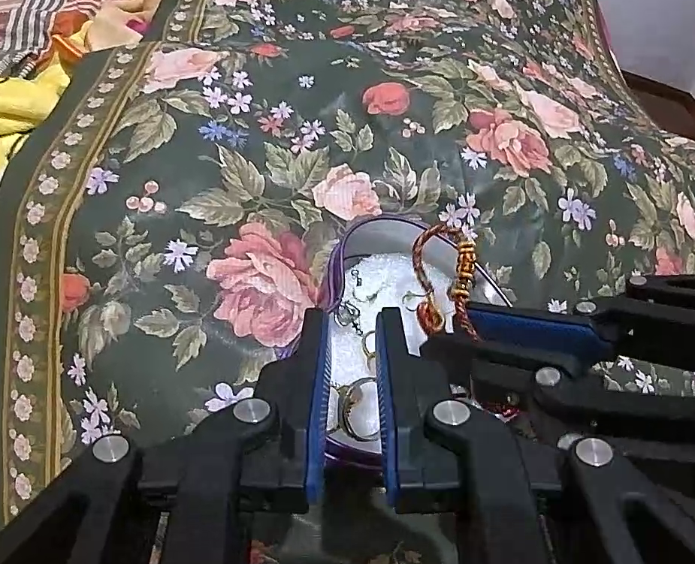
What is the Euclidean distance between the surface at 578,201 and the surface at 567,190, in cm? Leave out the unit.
1.0
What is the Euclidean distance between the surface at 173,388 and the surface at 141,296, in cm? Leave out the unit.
4.1
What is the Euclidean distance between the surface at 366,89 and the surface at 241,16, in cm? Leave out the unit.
25.0
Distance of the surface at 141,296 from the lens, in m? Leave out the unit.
0.177
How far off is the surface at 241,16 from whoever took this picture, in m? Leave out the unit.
0.408
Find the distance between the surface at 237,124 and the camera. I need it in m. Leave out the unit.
0.237
